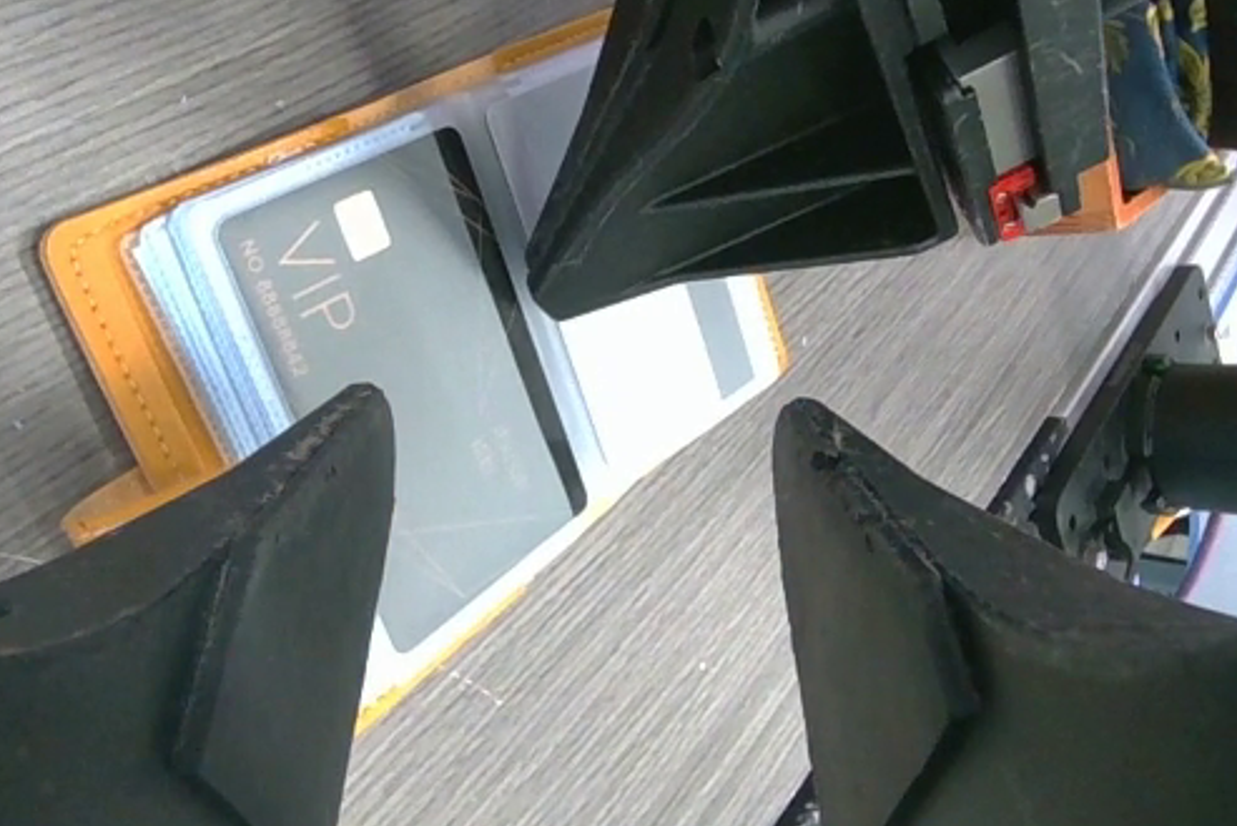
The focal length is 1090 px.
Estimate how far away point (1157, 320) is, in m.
0.487
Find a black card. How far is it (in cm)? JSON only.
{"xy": [372, 269], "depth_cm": 19.4}
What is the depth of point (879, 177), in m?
0.180
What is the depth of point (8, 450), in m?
0.162
